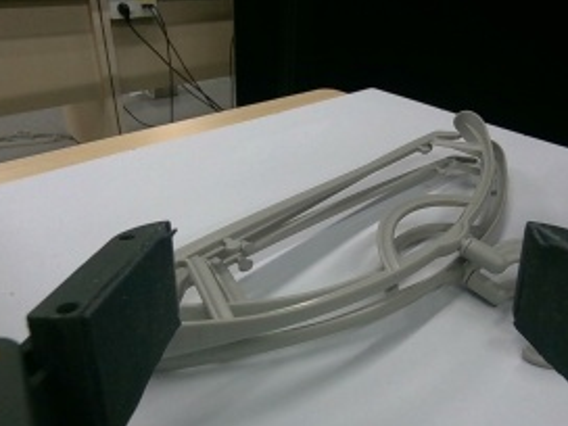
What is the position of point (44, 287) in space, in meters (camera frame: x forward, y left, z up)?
(0.297, 0.152, -0.048)

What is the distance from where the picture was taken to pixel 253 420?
0.717ft

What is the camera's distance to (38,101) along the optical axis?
153.2 centimetres

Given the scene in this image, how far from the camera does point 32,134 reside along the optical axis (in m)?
2.135

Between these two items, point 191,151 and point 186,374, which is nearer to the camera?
point 186,374

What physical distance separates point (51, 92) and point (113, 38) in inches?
10.84

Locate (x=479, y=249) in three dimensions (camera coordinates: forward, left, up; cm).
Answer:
(28.1, -12.4, -2.3)

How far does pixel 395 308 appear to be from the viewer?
0.277m

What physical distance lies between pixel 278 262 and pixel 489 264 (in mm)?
141

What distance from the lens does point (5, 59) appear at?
1.422 meters

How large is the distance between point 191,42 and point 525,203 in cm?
156.1

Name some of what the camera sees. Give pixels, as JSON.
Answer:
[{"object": "hangers", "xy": [389, 247]}]

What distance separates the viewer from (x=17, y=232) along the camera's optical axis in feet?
1.148

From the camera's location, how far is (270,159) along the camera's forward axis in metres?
0.475

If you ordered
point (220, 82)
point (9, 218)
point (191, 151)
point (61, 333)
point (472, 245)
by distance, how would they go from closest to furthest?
1. point (61, 333)
2. point (472, 245)
3. point (9, 218)
4. point (191, 151)
5. point (220, 82)

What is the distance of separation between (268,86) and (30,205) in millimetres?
1260

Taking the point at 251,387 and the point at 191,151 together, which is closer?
the point at 251,387

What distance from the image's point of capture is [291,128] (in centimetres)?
54.9
